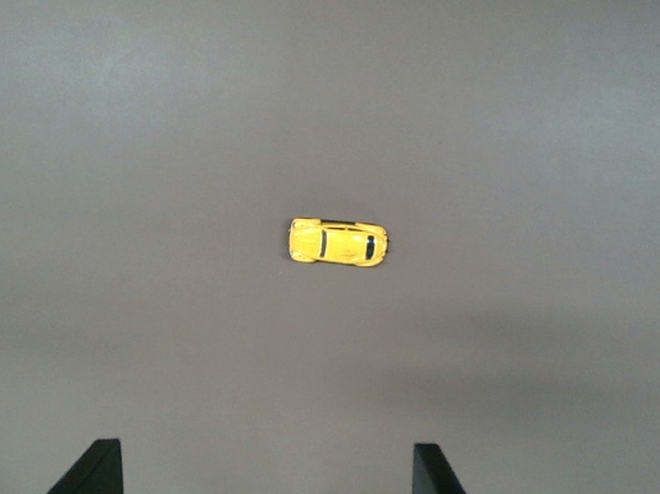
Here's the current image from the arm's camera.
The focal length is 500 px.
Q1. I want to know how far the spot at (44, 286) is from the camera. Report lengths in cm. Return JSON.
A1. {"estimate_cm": 56.4}

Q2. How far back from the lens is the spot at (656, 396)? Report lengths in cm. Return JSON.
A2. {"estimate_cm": 58.9}

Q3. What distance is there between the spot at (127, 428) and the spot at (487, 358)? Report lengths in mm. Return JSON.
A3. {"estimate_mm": 447}

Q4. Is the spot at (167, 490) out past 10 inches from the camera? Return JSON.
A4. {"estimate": true}

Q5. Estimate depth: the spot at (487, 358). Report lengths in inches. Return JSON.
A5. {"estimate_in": 22.9}

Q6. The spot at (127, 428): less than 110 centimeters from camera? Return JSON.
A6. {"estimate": true}

